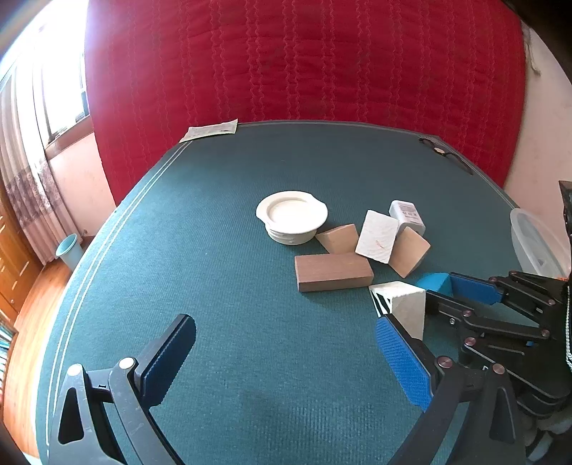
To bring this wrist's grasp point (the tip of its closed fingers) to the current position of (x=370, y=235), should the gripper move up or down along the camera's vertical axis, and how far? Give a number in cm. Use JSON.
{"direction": "up", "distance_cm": 4.8}

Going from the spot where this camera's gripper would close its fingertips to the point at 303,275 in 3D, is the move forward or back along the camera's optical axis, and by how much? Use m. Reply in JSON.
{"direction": "forward", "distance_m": 0.033}

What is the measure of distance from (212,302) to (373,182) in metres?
0.262

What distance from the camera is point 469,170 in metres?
0.357

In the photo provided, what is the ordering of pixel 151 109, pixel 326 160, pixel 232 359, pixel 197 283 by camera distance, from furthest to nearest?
pixel 151 109, pixel 326 160, pixel 197 283, pixel 232 359

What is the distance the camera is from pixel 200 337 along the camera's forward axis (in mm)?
143

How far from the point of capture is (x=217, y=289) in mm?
172

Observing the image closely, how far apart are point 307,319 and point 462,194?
34.3cm

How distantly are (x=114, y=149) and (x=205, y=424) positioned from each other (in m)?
0.892

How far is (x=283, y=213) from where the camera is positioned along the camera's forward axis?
20.7 cm

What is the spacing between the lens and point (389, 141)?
0.428 m

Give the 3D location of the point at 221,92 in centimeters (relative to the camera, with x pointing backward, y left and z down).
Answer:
(-48.2, 18.9, -44.7)

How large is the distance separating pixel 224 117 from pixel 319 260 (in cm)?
57.4

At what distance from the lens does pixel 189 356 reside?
0.131 m

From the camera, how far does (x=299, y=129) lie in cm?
46.6

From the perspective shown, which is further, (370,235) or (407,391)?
(370,235)

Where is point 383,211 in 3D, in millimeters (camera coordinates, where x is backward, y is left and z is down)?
(-242, -113, -48)

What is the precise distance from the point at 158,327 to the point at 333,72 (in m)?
0.665

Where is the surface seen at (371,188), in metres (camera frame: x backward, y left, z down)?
(-0.278, -0.114, -0.086)

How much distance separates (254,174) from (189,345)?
0.265 m

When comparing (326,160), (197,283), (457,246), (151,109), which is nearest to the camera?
(197,283)

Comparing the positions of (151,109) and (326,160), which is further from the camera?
(151,109)

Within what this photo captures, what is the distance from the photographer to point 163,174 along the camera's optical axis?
0.338 meters

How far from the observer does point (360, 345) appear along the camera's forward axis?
0.449 ft

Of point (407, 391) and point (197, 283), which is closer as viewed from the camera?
point (407, 391)

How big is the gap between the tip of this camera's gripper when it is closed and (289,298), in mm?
35

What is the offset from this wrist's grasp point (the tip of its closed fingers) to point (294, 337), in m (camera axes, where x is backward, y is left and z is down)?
(-0.013, -0.004, 0.024)
